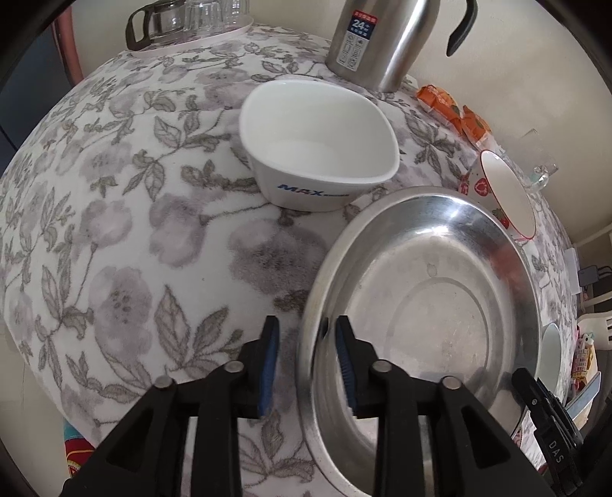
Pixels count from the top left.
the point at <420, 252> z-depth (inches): 6.4
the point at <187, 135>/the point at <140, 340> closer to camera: point at <140, 340>
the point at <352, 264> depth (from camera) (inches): 5.3
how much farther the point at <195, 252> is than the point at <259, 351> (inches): 2.7
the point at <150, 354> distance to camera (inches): 5.1
